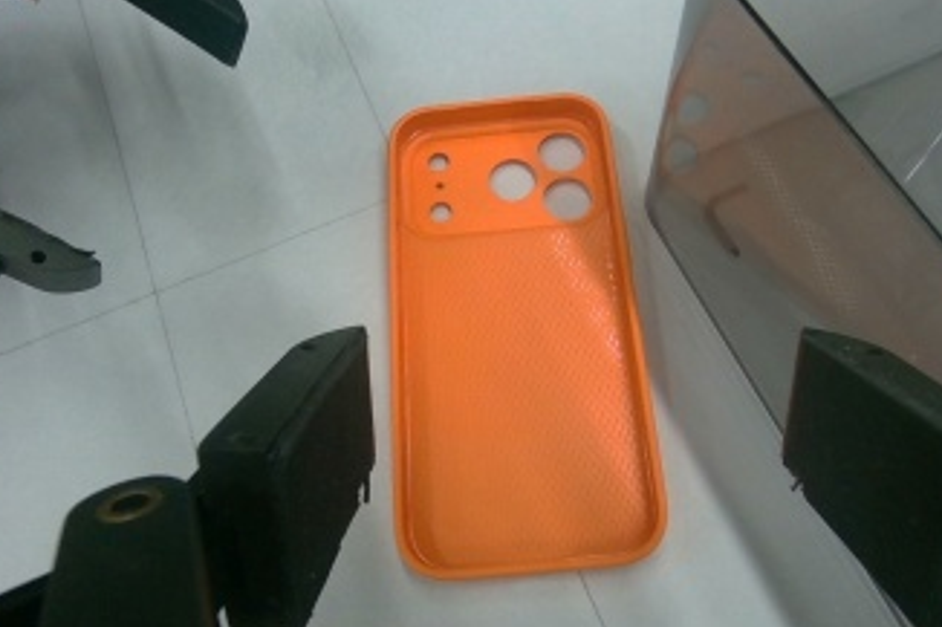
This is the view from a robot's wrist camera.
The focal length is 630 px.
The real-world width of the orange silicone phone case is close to eight centimetres.
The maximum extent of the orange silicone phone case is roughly sixteen centimetres.
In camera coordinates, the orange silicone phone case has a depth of twenty centimetres.
